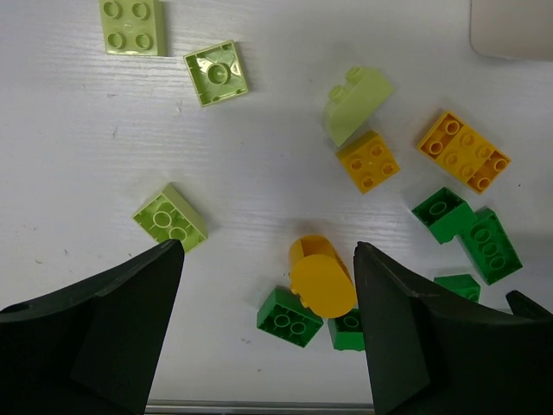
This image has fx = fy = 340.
Which side of the small green brick at (444, 212), right or left from the camera's view, can a gripper come in from sideways with no risk of bumping the dark green brick at (346, 332)? Return JSON. -> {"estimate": "right"}
Consider two statements: the small green brick at (444, 212) is to the right of the dark green brick at (346, 332), and the small green brick at (444, 212) is to the left of the dark green brick at (346, 332). Which statement holds, the second claim or the first claim? Return JSON. -> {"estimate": "the first claim"}
